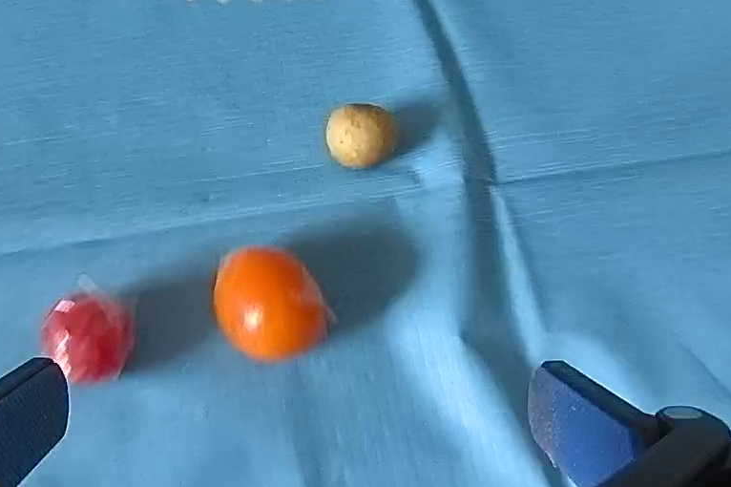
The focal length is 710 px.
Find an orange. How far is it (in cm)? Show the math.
Location: (267, 305)
Edges: (249, 246), (286, 357)
Apparent size = sqrt((286 - 249)**2 + (357 - 246)**2) = 117 px
Real size ~ 3.7 cm
Distance = focal length * real size / apparent size = 710 * 3.7 / 117 = 22.5 cm
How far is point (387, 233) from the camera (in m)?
0.256
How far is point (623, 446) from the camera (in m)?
0.098
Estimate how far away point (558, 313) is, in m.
0.243
